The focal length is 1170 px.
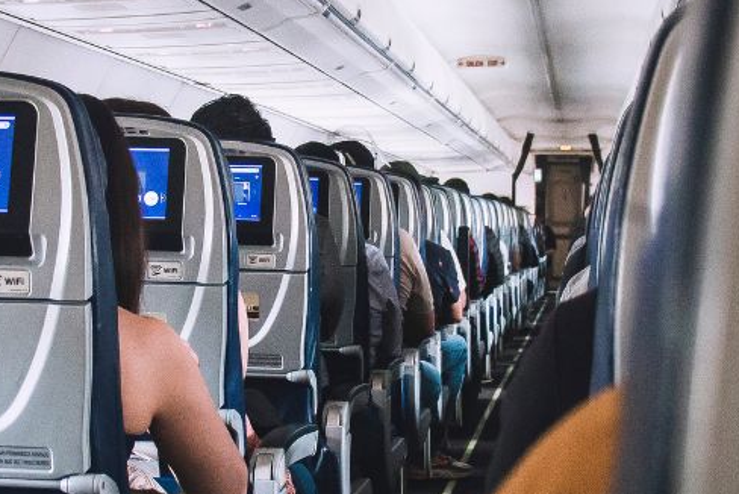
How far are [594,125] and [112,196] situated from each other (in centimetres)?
2435

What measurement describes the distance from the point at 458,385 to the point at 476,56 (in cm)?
937

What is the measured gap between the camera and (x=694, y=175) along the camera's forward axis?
1.68 feet

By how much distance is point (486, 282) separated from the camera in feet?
41.9

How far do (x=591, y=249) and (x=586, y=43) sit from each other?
44.1 feet

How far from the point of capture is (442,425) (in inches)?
309

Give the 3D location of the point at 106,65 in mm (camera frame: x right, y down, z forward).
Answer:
(-2412, -1650, 10768)

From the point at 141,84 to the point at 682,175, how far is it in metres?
11.8

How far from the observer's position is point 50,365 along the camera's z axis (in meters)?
2.42

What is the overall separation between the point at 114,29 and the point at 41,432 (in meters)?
7.19

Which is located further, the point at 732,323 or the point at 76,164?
the point at 76,164

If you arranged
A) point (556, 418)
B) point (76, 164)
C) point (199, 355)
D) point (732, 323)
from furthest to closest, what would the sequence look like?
point (199, 355)
point (76, 164)
point (556, 418)
point (732, 323)

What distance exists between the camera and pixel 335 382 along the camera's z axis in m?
5.67

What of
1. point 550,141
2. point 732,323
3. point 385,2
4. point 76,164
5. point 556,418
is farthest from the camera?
point 550,141

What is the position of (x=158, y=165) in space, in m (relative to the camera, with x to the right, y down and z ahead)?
(-0.65, -0.25, 3.59)

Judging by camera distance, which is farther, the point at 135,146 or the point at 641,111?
the point at 135,146

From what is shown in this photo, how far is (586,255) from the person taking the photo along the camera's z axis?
124 inches

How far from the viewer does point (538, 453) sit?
0.69m

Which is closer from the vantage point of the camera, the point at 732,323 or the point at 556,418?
the point at 732,323

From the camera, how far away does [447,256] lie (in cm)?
837

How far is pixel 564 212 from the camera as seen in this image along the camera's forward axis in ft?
88.6

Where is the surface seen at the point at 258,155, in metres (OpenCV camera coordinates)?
(-0.43, -0.35, 4.53)

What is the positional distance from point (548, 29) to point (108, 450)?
42.4ft
